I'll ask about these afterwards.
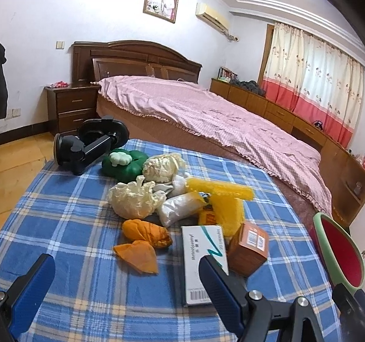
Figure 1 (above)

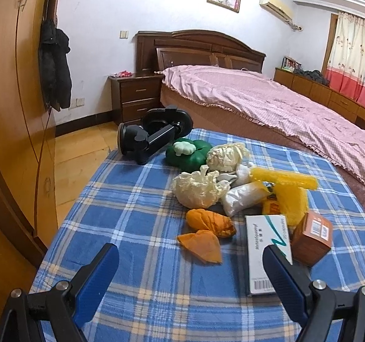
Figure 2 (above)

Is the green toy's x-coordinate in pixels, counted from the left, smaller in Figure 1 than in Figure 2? yes
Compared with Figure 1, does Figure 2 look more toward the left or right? left
